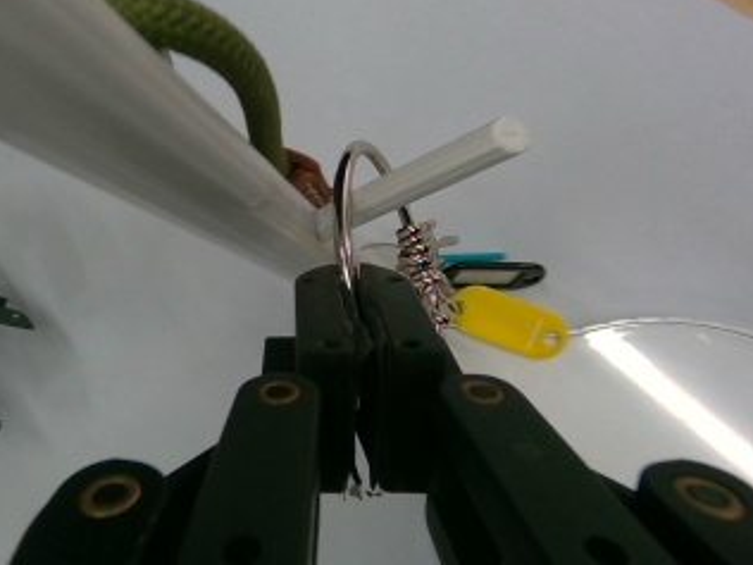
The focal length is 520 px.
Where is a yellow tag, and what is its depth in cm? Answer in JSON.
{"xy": [508, 318], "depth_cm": 21.7}
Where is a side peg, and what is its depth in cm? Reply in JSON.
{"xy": [432, 168], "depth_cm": 9.5}
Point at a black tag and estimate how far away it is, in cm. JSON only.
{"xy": [496, 277], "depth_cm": 23.2}
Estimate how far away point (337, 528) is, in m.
0.24
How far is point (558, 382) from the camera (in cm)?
21.3
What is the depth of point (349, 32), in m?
0.29
